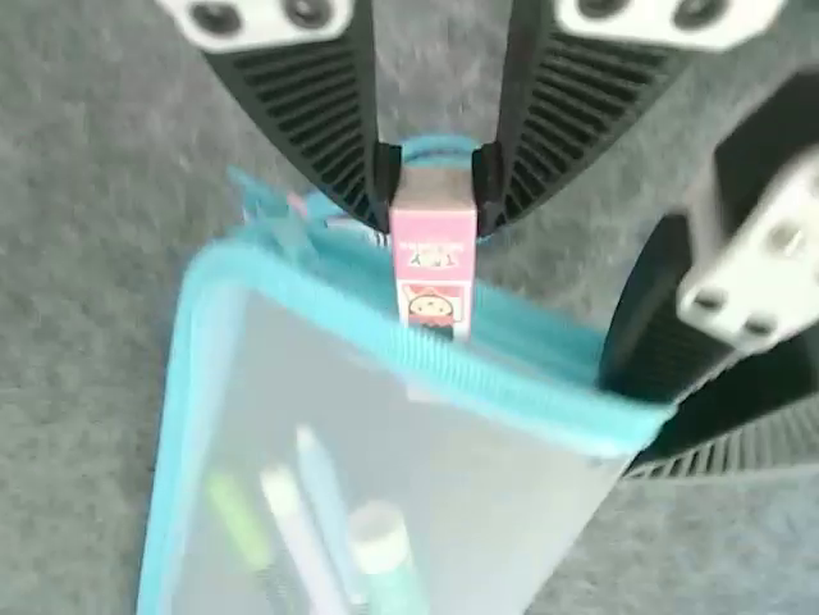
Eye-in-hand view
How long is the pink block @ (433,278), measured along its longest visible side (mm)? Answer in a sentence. I'd say 36mm.
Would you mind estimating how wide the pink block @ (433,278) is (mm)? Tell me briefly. About 16mm across.
